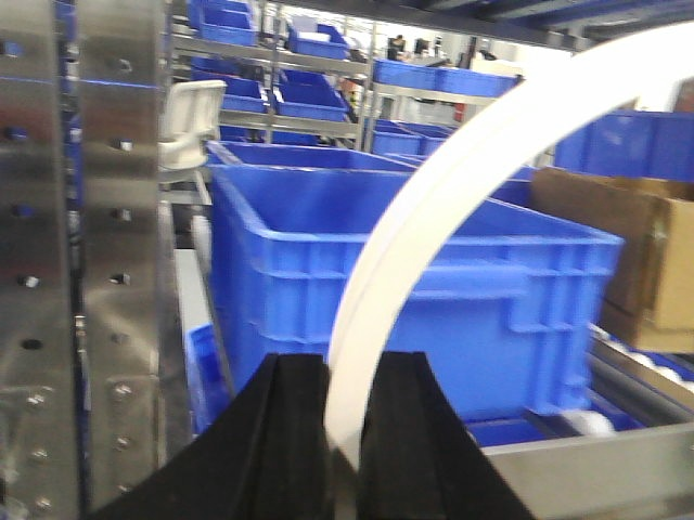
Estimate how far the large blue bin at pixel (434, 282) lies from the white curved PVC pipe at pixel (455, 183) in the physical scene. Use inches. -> Approx. 12.0in.
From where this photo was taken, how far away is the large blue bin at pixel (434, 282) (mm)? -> Approx. 398mm.
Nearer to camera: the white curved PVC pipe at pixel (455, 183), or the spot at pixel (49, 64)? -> The white curved PVC pipe at pixel (455, 183).
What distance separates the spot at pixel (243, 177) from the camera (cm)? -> Approx. 74.9cm.
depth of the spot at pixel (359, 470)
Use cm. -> Approx. 9.2cm.
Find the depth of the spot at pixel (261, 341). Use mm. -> Approx. 396mm.
